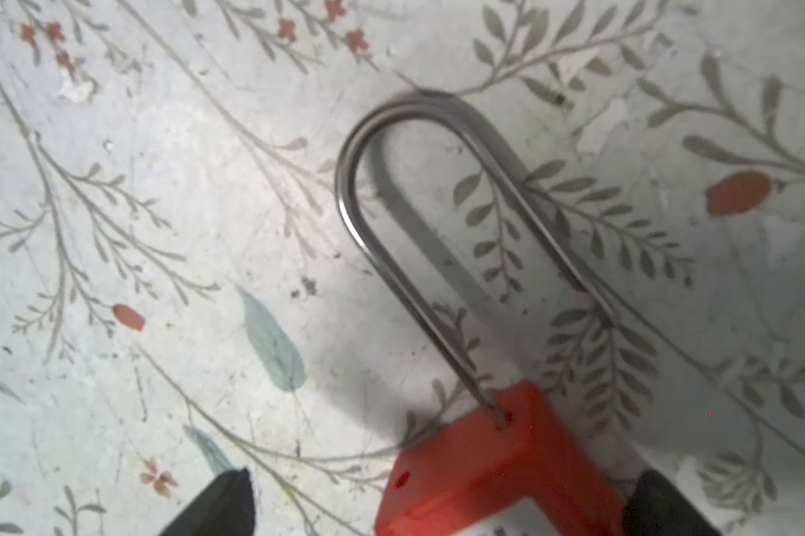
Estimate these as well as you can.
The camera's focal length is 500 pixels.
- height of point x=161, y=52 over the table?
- 0.0 in
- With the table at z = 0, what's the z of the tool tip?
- 0.8 in
